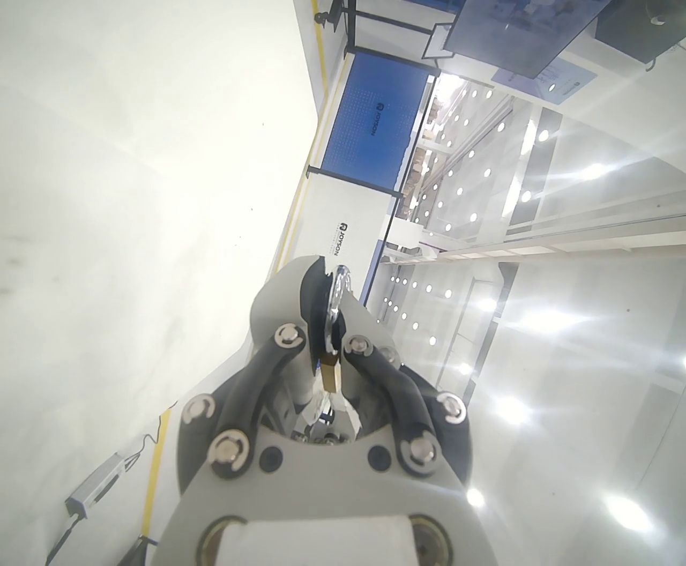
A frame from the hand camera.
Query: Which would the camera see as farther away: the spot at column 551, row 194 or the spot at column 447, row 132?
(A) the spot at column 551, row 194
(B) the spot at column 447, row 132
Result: B
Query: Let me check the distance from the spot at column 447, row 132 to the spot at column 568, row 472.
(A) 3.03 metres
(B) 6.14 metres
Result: B
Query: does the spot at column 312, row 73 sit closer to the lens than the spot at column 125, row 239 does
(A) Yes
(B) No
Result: B
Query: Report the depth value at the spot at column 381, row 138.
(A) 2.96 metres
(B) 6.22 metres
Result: A
